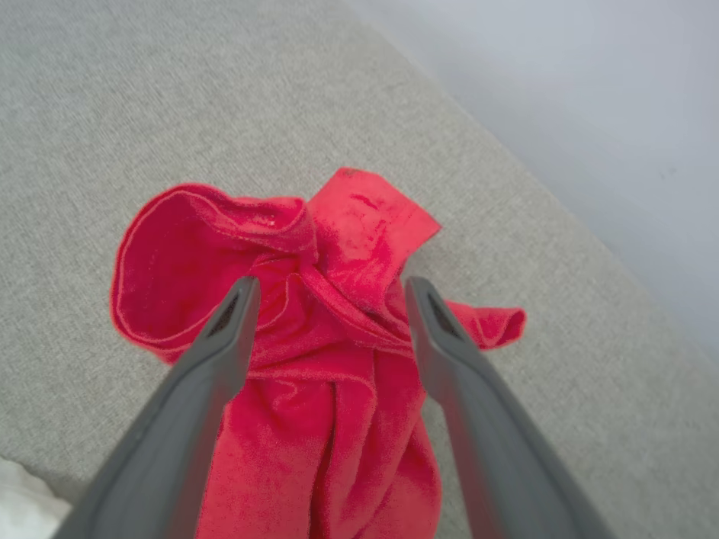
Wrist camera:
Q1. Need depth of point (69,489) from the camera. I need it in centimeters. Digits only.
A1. 13.8

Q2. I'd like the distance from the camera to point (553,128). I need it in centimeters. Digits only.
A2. 37.9

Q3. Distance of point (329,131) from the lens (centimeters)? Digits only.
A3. 21.6

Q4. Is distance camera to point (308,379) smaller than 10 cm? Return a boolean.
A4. False

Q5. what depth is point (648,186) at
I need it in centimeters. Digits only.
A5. 34.5

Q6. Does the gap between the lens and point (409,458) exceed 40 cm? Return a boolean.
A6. False

